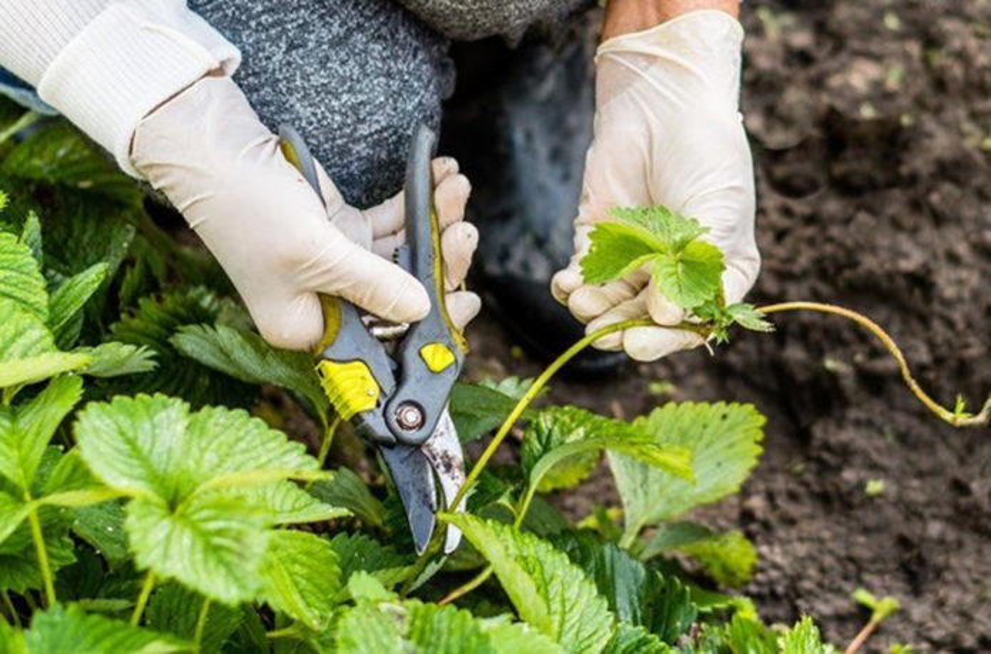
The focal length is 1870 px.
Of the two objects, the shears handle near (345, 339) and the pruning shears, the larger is the pruning shears.
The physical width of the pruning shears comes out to three inches.
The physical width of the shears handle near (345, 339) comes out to one inch.
